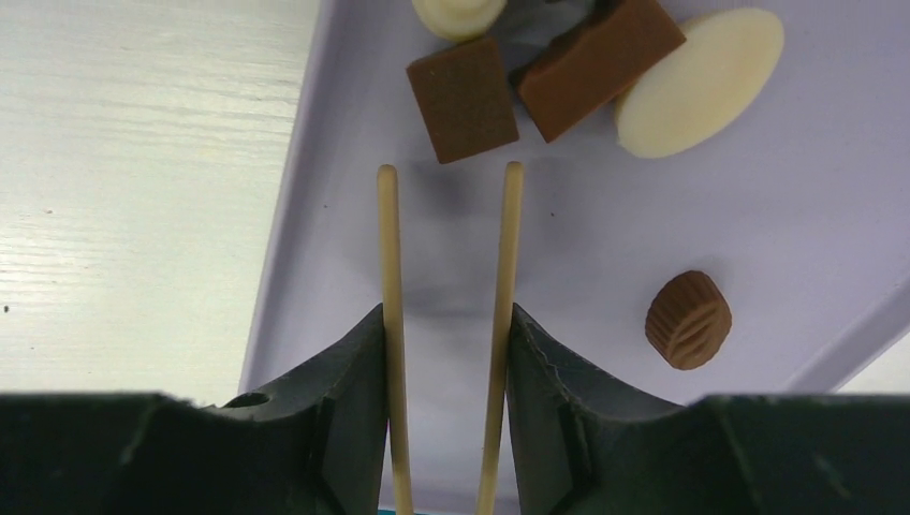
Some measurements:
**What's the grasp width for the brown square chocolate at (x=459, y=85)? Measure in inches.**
approximately 0.8 inches

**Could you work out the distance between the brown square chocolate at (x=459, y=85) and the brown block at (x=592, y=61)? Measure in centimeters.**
approximately 3.0 centimeters

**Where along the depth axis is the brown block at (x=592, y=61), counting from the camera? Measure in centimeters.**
approximately 10.2 centimeters

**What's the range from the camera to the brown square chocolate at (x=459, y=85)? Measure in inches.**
approximately 4.1 inches

